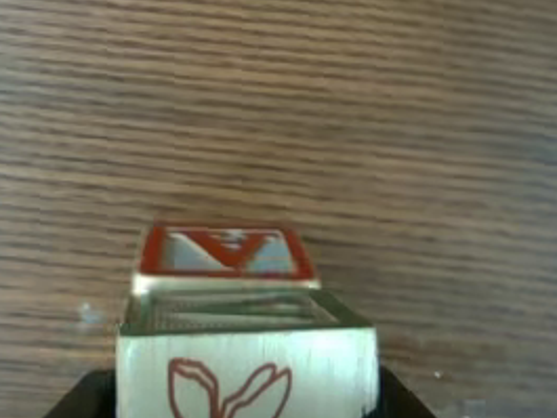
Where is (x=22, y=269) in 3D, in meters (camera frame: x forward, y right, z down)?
(0.137, -0.052, 0.012)

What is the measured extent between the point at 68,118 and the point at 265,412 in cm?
7.4

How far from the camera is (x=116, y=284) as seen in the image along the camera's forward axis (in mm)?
140

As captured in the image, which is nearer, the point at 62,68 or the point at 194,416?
the point at 194,416

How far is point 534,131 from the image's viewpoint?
14.1cm

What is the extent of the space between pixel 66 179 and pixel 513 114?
0.091 m

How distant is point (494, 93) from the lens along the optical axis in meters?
0.139

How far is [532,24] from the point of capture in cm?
13.6

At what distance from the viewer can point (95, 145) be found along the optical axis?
0.132 m

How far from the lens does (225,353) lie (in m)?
0.084

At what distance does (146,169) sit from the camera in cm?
13.5

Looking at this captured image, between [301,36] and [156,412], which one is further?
[301,36]

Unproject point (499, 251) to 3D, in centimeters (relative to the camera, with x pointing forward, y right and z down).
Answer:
(14.7, 4.6, 0.9)

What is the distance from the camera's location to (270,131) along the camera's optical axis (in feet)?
0.444

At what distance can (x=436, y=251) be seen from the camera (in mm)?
146

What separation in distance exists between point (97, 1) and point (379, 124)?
0.197ft

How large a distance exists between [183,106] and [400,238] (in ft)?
0.171

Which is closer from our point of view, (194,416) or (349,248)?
(194,416)

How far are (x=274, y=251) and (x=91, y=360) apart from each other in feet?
0.160

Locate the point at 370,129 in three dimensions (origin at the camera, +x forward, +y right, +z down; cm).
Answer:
(13.8, 1.8, -1.6)

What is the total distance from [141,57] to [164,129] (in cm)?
1.5
